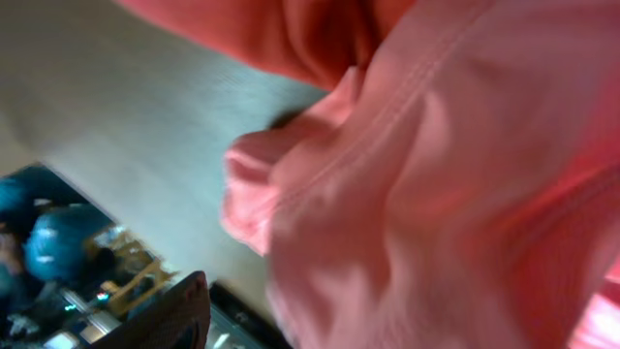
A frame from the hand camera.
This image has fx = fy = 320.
### What is the depth value of the spot at pixel x=113, y=129?
(a) 10.3 inches (b) 6.8 inches (c) 15.6 inches (d) 23.6 inches
(a)

### Is the spot at pixel x=218, y=266 further back in the scene than the spot at pixel x=41, y=312?
(a) Yes (b) No
(b)

### What's the distance from my viewpoint to the spot at pixel x=120, y=248?
(a) 15.8 inches (b) 31.5 inches (c) 125.2 inches (d) 62.8 inches
(d)

### Give me the depth of the spot at pixel x=104, y=210.
(a) 16.4 inches (b) 35.5 inches
(a)

### Let me know the depth of the spot at pixel x=48, y=220.
(a) 81.8 inches (b) 25.5 inches (c) 45.7 inches (d) 14.3 inches
(c)

### Is distance camera to the spot at pixel x=25, y=237 smaller than 100 inches?
(a) Yes (b) No
(a)

